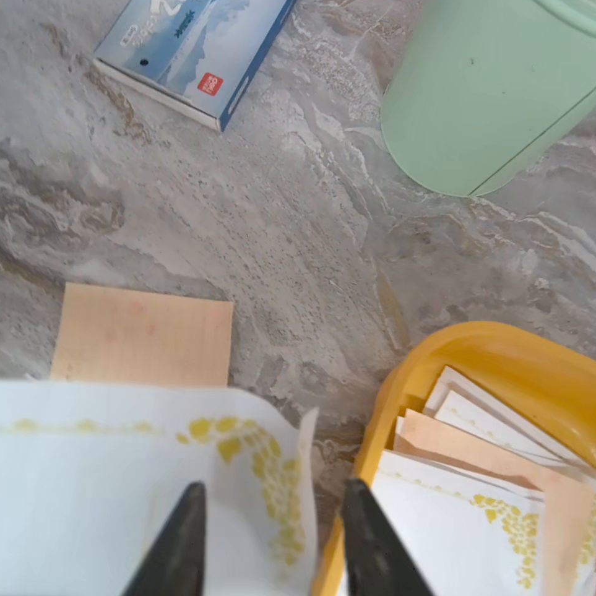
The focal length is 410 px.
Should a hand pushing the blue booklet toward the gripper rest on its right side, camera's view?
No
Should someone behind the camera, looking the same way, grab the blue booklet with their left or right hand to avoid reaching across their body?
Left
